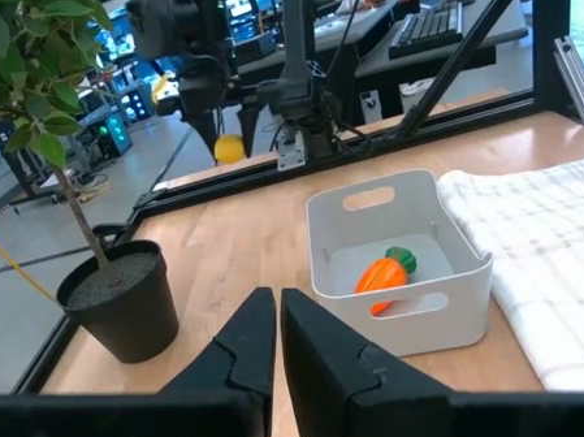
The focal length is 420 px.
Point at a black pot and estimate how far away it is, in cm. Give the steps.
Location: (132, 321)
Edges: (84, 326), (167, 284)
Size in pixels = √((167 - 84)² + (326 - 284)²) = 93 px
Physical size ≈ 9.3 cm
Depth = focal length · physical size / size in pixels = 420 · 9.3 / 93 = 42.0 cm
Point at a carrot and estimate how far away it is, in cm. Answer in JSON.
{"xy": [389, 271], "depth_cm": 40.4}
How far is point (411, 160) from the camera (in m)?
0.67
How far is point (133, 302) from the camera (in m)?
0.41
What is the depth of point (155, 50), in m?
0.47
